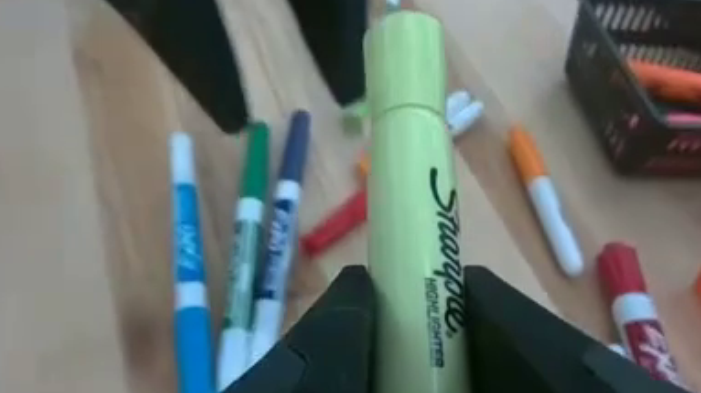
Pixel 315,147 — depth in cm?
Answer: 29.2 cm
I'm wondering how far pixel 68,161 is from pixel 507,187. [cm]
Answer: 20.6 cm
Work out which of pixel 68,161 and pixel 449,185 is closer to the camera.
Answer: pixel 449,185
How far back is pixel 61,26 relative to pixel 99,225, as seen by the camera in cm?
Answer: 6.8 cm
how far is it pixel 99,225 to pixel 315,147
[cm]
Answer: 10.4 cm
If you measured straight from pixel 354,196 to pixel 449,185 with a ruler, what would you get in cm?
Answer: 16.6 cm
